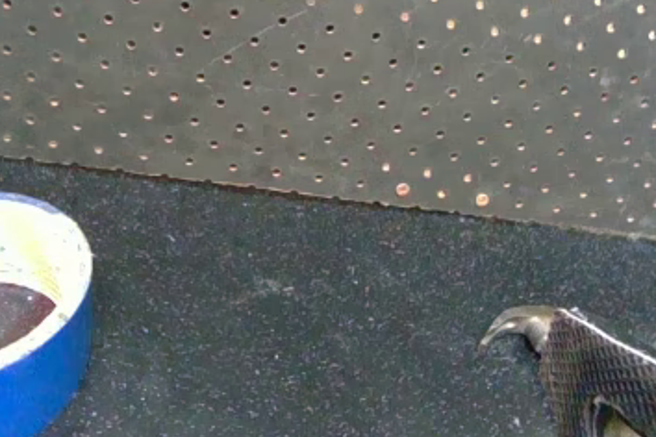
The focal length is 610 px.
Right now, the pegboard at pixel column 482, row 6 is 27.3 cm from the gripper tips.
